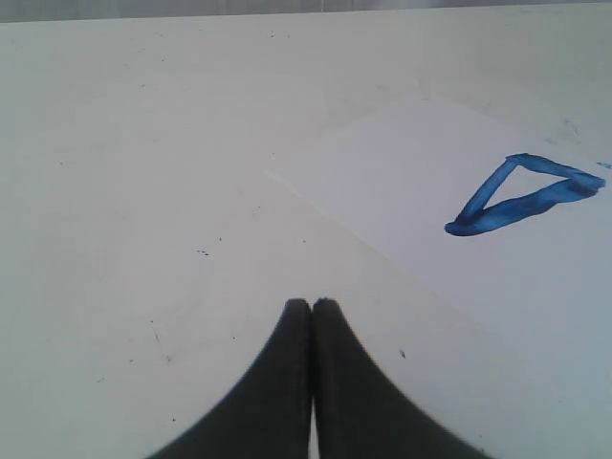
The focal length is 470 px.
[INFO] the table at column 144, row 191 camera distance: 37.7 centimetres.
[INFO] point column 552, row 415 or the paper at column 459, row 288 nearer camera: Point column 552, row 415.
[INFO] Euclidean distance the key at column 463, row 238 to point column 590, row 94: Not in the image.
